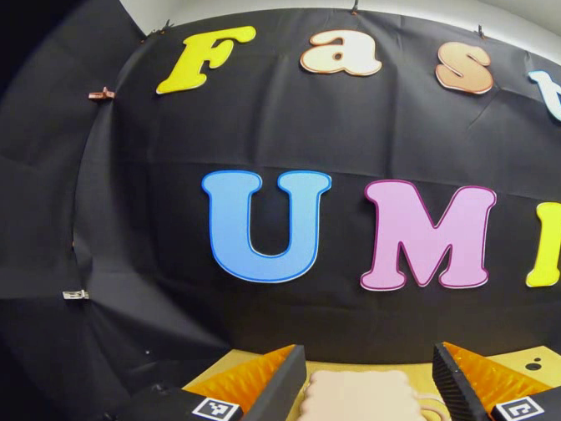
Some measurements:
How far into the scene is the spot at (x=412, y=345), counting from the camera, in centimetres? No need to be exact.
60 cm
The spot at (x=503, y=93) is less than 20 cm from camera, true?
No
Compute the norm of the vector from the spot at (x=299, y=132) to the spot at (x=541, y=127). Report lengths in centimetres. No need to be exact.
75 cm
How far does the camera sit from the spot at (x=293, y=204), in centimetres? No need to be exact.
67 cm
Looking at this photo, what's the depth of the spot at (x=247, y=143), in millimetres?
716 mm
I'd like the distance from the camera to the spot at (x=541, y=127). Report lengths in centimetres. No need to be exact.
49 cm
